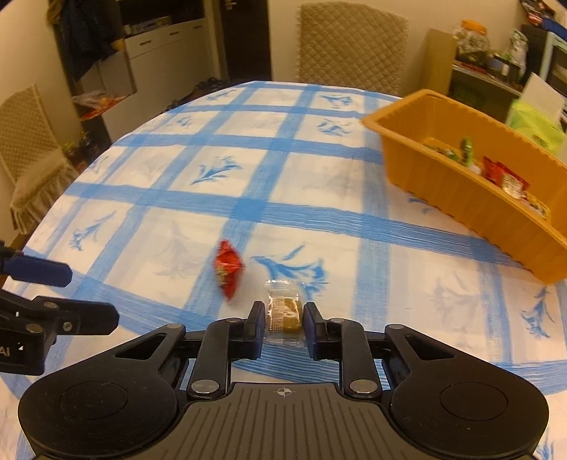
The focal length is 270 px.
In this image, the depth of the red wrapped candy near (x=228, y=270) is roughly 17 centimeters.
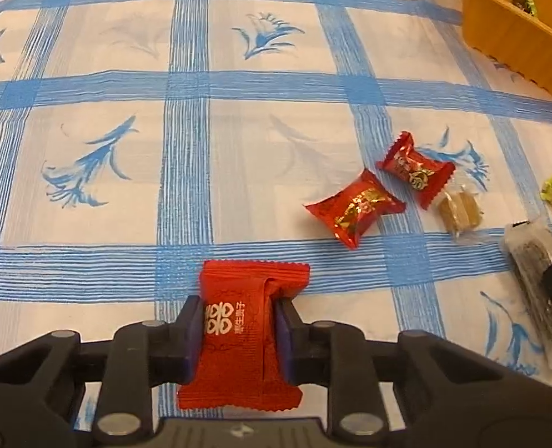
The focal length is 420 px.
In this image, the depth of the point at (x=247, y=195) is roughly 21 centimeters.
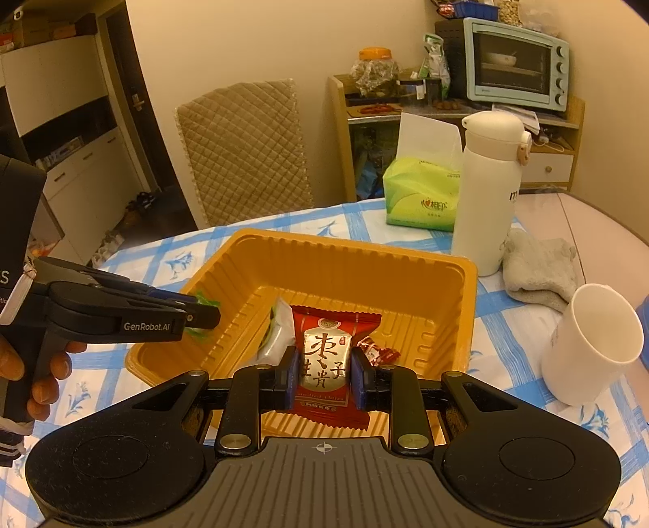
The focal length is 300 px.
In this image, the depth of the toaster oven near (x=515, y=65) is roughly 68 centimeters.
